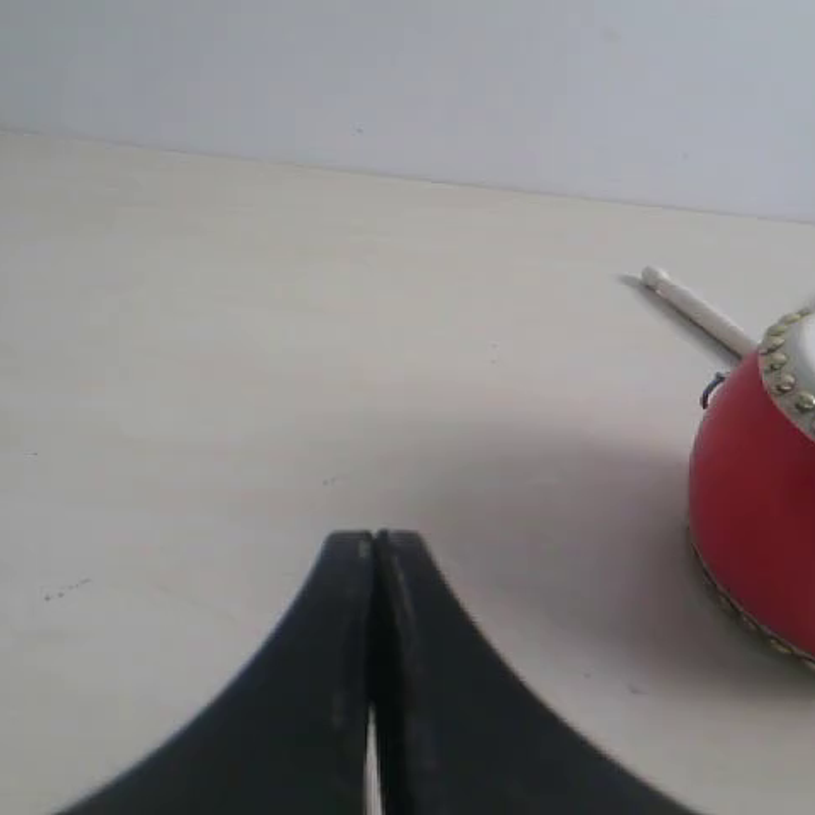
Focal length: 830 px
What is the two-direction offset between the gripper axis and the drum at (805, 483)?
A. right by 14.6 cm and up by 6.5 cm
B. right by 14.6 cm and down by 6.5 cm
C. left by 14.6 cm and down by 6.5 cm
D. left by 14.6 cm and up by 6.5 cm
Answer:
B
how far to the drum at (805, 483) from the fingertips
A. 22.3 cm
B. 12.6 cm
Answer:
A
